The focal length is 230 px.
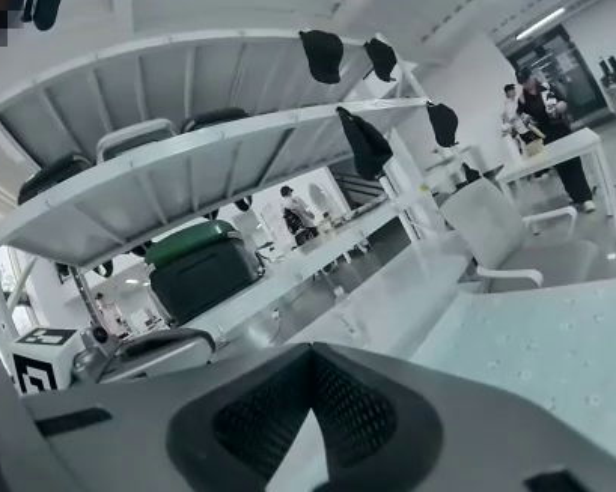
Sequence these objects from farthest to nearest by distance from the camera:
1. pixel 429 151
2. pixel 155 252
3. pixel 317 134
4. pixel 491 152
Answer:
pixel 429 151, pixel 491 152, pixel 317 134, pixel 155 252

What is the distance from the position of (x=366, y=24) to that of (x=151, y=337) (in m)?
3.322

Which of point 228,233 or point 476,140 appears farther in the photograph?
point 476,140

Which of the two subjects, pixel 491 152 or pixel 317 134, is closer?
pixel 317 134

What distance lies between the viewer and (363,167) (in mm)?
726

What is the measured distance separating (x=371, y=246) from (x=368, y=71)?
304.4 cm

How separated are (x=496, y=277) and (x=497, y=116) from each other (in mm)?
4460

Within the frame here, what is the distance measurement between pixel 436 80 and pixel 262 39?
4.850 m

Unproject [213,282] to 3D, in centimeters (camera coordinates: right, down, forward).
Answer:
(-26.5, 10.2, 60.9)

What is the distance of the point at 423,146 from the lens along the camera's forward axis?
4.402 metres

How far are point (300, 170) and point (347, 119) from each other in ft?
2.073

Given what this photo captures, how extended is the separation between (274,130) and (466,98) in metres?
4.929

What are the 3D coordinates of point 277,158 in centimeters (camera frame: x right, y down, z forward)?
(-13.3, -38.0, 94.3)

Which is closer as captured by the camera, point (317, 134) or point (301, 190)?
point (317, 134)

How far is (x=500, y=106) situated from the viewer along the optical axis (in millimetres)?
2970

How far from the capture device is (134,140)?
57.9 centimetres

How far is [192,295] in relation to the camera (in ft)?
1.904

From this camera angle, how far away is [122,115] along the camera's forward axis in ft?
2.289

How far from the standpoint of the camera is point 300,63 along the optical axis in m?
0.969

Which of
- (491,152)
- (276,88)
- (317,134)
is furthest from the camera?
(491,152)

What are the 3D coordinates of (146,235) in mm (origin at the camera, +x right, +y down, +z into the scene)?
(-736, -41, 919)

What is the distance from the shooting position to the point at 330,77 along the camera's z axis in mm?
772

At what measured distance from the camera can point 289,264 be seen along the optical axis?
1.842 ft
